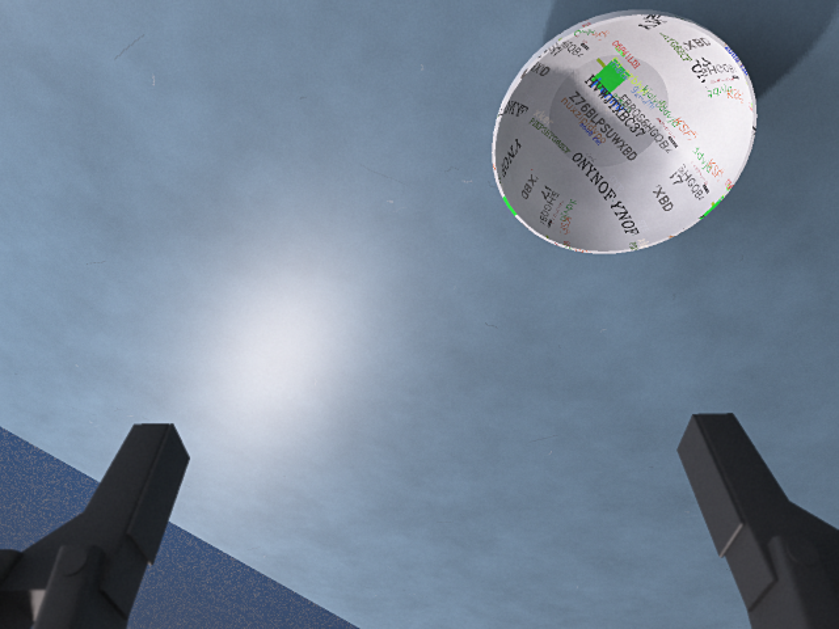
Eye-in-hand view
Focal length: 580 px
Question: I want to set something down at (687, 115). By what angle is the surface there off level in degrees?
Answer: 38

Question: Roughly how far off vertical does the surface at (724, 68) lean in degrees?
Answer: 24

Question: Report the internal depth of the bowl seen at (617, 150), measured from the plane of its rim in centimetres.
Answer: 4

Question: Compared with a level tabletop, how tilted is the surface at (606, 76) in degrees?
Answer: 0

